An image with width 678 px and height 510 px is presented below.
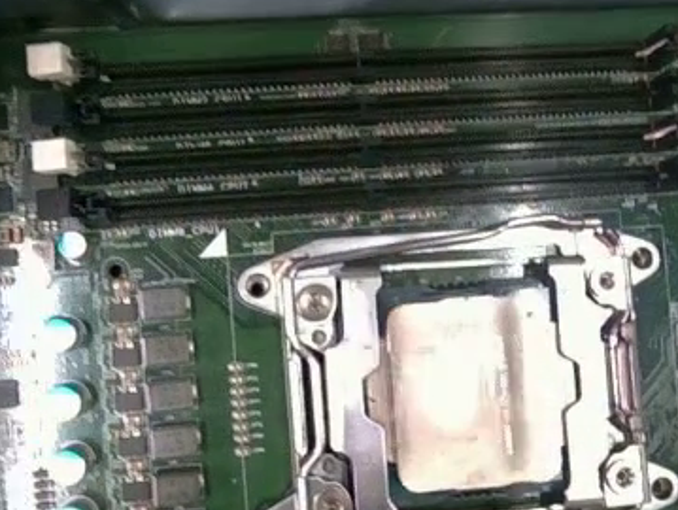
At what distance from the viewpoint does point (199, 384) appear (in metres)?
0.172

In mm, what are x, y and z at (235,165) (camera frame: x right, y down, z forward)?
(-24, -21, 175)

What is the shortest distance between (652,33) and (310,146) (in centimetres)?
8.8

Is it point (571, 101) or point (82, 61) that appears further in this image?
point (571, 101)

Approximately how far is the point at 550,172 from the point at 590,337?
41 mm

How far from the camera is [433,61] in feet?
0.600

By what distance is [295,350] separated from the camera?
0.172m

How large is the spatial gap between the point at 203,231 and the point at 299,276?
0.082 feet

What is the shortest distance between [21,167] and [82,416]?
0.059 m

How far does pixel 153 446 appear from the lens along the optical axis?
0.531ft

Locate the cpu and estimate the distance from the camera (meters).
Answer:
(471,388), 0.173 meters

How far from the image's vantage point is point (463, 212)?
18.3 centimetres

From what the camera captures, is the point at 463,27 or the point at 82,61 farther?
the point at 463,27

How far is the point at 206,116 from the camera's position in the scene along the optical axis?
0.573 feet

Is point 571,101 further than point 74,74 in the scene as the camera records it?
Yes

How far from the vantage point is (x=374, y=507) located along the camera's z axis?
0.552 feet

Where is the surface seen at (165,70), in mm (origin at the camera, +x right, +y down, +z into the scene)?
(-40, -42, 173)

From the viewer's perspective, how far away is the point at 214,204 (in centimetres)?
17.4
